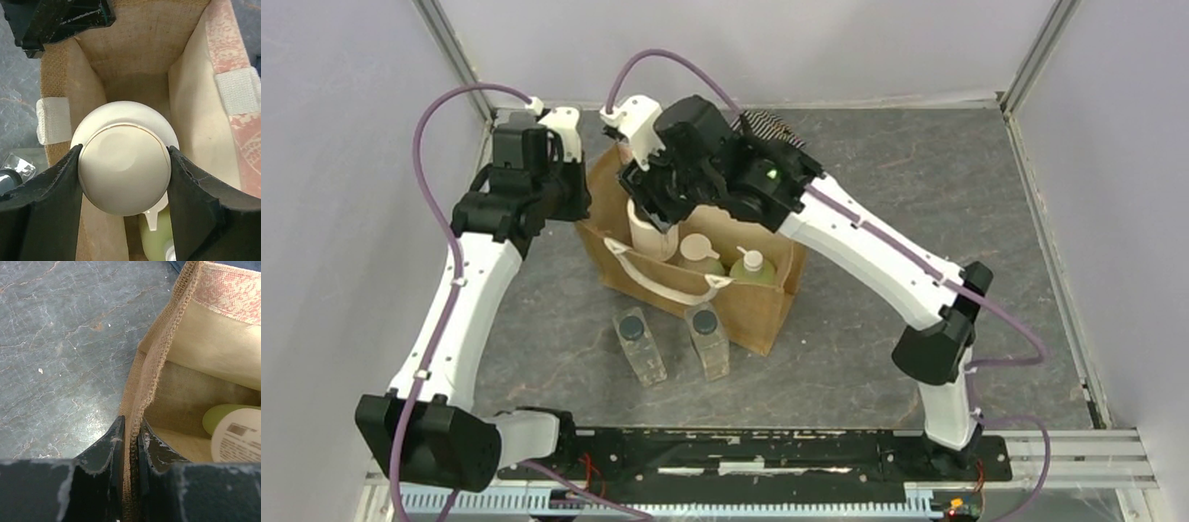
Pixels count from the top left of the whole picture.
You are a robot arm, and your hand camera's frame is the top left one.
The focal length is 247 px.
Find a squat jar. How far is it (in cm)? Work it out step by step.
Position in the image: (124, 163)
Edge pixels: (104, 212), (144, 105)
Span in pixels = √((144 - 104)² + (212 - 105)²) = 114 px
Physical span ≈ 6.2 cm
Depth = focal length · physical span / span in pixels = 247 · 6.2 / 114 = 13.4 cm
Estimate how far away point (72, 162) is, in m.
0.117
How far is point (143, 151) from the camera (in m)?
0.125
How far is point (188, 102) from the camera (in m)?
0.304
